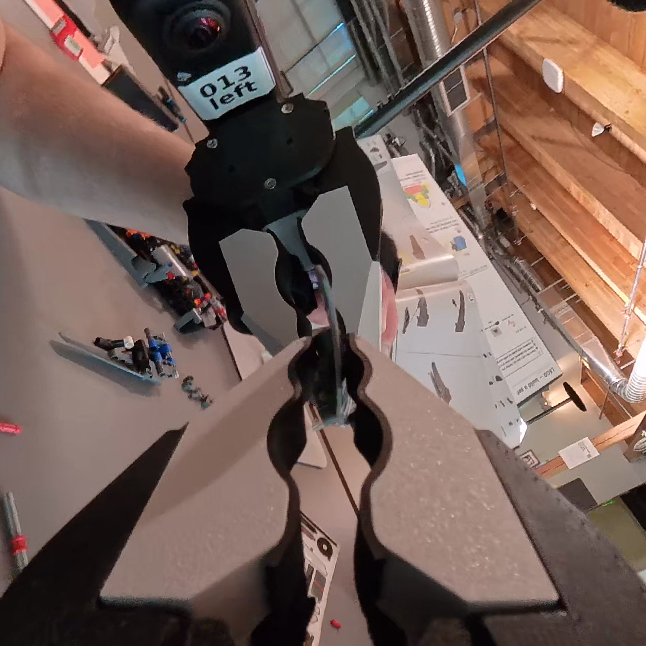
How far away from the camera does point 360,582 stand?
0.524 metres

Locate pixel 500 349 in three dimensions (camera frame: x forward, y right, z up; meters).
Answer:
(0.681, 0.263, -0.049)

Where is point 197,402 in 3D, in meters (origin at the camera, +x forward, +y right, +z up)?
(0.483, -0.134, -0.090)

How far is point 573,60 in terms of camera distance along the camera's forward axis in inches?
169.23

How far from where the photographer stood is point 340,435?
818 millimetres

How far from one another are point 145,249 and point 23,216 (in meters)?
0.136

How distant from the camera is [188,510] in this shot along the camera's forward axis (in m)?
0.073

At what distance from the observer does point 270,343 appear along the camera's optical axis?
196 mm

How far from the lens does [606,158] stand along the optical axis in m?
5.107

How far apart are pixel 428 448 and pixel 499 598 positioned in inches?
1.23

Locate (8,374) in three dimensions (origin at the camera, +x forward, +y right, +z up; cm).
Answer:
(30.8, -21.0, -3.9)

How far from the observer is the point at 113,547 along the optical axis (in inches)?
2.60

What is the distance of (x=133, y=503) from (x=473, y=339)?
627 millimetres

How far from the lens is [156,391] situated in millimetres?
434

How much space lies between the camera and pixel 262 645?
32.6cm
